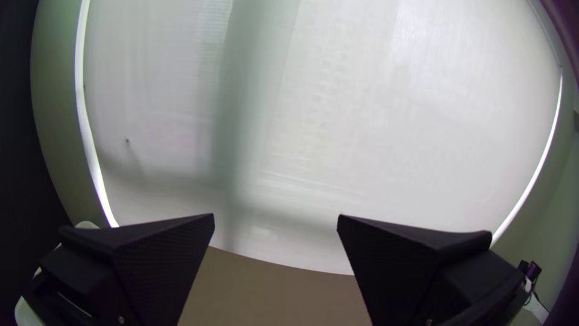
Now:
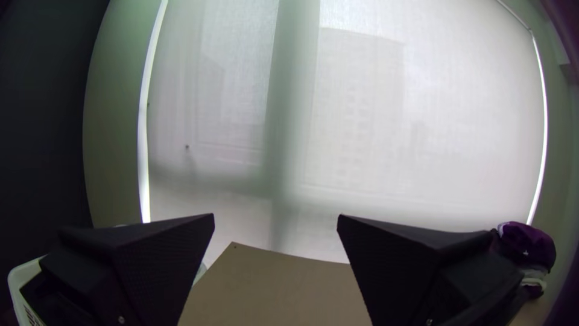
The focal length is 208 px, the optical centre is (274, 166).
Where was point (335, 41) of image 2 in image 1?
[326, 15]
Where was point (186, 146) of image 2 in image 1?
[126, 140]
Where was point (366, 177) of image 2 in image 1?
[331, 192]
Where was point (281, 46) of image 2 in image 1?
[241, 13]
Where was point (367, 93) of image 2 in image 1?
[355, 98]
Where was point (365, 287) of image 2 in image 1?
on the gripper
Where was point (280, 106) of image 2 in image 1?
[232, 102]
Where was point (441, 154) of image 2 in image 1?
[425, 178]
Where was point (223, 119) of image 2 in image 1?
[163, 112]
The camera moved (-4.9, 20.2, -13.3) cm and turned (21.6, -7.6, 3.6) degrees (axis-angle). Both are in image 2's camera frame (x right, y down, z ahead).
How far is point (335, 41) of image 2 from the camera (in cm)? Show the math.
In image 1: (326, 15)
Lens distortion: too large to triangulate
Depth ≈ 50.8 cm
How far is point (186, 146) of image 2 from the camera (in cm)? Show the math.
In image 1: (126, 140)
Lens distortion: too large to triangulate
Depth ≈ 64.3 cm
